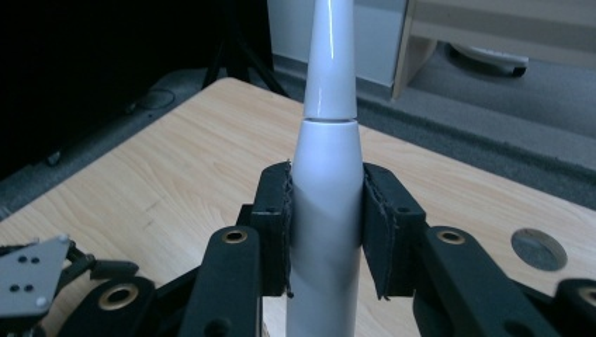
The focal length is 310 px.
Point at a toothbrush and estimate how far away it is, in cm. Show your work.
Location: (325, 174)
Opposite edges: (291, 167), (363, 170)
Size in the image = √((363 − 291)² + (170 − 167)²) = 72 px
Actual size ≈ 2.1 cm
Depth = focal length × actual size ÷ size in the image = 310 × 2.1 ÷ 72 = 9.0 cm
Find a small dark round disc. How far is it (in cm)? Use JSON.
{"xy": [537, 249], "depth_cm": 31.9}
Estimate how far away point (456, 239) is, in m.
0.068
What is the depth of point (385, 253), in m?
0.076
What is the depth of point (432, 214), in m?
0.356
